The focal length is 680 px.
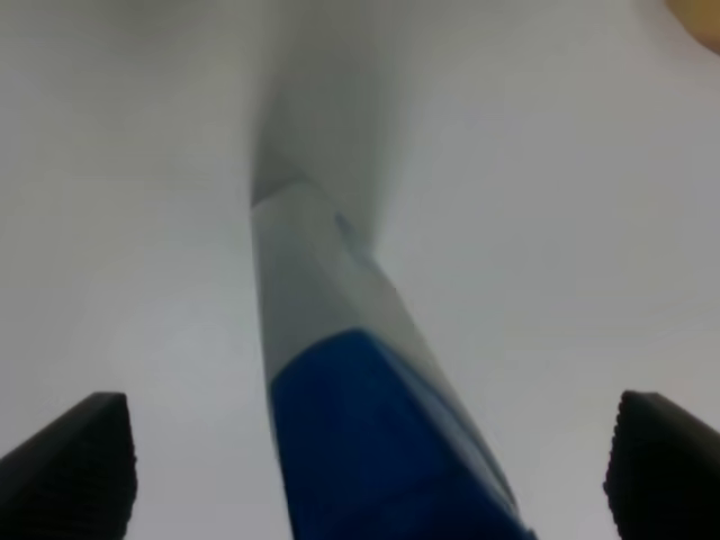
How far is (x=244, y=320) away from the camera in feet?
0.774

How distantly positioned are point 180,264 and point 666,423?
0.532 ft

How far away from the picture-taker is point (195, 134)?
212 millimetres

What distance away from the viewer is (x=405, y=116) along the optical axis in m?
0.225

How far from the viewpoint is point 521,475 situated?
0.287m

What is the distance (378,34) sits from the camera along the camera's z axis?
214 millimetres

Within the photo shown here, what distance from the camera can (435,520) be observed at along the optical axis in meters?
0.093

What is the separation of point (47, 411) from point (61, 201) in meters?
0.072

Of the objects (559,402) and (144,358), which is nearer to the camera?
(144,358)

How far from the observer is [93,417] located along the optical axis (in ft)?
0.344

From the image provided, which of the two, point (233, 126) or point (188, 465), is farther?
point (188, 465)

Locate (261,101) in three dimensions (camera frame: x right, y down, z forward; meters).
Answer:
(-0.031, -0.053, 0.213)

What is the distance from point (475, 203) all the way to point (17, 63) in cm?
14.9

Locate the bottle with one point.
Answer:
[339,326]

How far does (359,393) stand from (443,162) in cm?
13.5

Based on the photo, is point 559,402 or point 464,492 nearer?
point 464,492

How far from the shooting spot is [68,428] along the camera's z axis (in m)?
0.102

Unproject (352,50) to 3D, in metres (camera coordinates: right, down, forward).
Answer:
(-0.003, -0.069, 0.214)
